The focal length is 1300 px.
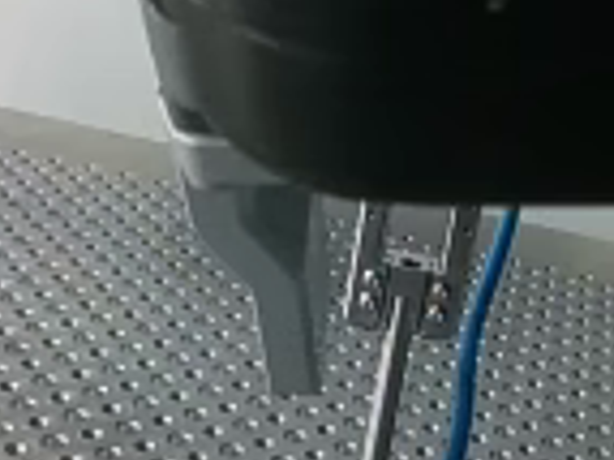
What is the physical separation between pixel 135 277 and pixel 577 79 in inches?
21.35

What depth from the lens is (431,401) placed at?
549mm

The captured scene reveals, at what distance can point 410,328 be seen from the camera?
367mm

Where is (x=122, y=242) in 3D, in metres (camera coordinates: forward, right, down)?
(0.657, -0.090, 0.007)

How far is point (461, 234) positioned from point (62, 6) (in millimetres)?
974

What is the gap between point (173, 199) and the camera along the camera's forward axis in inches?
28.35

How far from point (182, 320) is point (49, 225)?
11.2 cm

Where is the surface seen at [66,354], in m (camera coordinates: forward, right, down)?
(0.545, -0.098, 0.051)

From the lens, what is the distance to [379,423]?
0.377m

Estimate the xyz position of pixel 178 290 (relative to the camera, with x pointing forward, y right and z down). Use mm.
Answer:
(617, -60, 28)

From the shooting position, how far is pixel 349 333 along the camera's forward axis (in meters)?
0.596

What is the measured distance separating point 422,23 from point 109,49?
121.5cm

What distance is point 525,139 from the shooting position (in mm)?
92

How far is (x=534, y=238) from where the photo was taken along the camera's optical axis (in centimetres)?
74.7

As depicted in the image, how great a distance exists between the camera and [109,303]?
596mm

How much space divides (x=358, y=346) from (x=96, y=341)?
0.377ft

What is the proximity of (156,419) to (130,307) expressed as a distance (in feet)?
0.315

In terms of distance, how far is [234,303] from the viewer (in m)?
0.612
